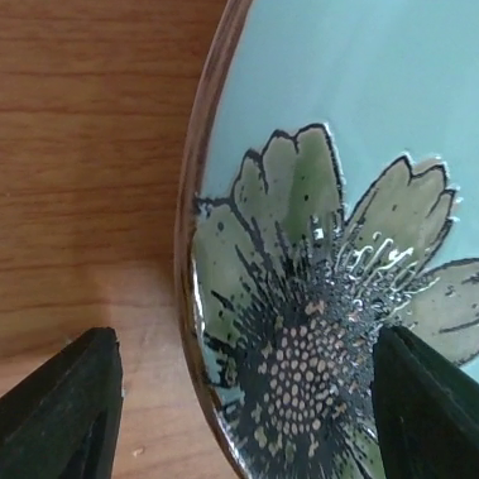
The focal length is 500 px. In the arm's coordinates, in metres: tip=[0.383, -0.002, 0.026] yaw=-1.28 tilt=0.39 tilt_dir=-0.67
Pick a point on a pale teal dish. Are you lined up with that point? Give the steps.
Pale teal dish: at (432, 33)
Going straight down, the gripper lands at: (245, 358)
Offset right in the image ~ 0.043 m
Offset up in the image ~ 0.061 m
Image right, in the arm's axes = (cos(yaw), sin(yaw)) = (cos(-1.28), sin(-1.28)) = (0.287, -0.958)
Image up, in the arm's axes = (-sin(yaw), cos(yaw)) = (0.958, 0.287)
Move = offset right * image right + offset up * image up = 0.043 * (0.287, -0.958) + 0.061 * (0.958, 0.287) = (0.071, -0.024) m
Goal = tip + move = (0.383, -0.002) + (0.071, -0.024) = (0.454, -0.026) m
Length of the move = sqrt(0.071**2 + (-0.024)**2) = 0.075 m
Lined up (within 0.02 m)? 0.075 >= 0.02, so no
